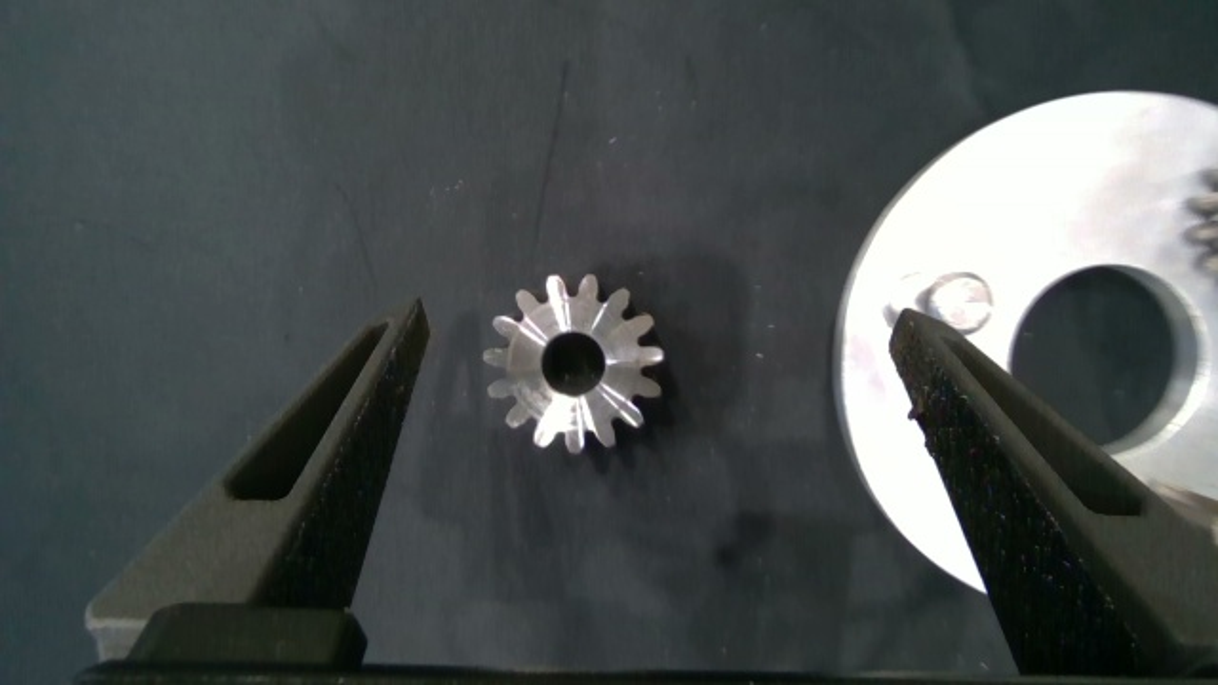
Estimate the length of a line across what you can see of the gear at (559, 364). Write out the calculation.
Actual size ≈ 3.8 cm
Endpoints: (490, 364), (653, 364)
Size in pixels = 653 - 490 = 163 px
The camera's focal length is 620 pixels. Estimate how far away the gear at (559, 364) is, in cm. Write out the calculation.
Distance from the camera = focal length · actual size / size in pixels = 620 · 3.8 / 163 = 14.5 cm
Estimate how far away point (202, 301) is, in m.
0.169
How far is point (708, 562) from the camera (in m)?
0.174
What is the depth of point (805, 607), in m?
0.175
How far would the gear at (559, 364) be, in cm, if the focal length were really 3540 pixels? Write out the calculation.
Distance from the camera = focal length · actual size / size in pixels = 3540 · 3.8 / 163 = 82.5 cm
